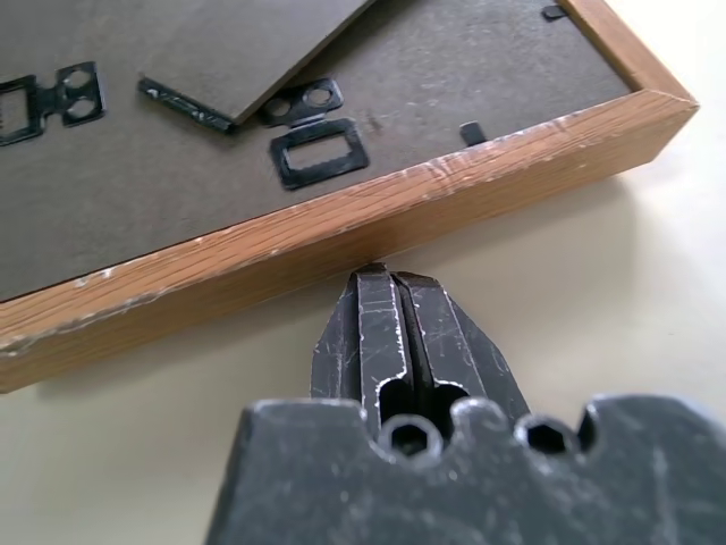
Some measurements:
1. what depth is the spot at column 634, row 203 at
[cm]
12 cm
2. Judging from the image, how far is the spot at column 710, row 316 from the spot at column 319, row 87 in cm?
11 cm
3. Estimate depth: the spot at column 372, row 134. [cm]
10 cm
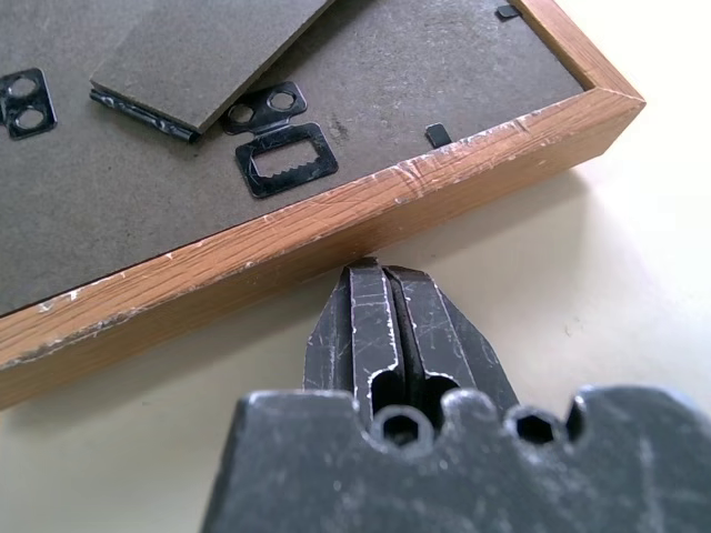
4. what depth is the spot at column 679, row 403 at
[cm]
5 cm
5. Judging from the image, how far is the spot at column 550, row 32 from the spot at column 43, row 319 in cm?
13 cm
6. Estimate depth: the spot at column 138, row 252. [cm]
9 cm
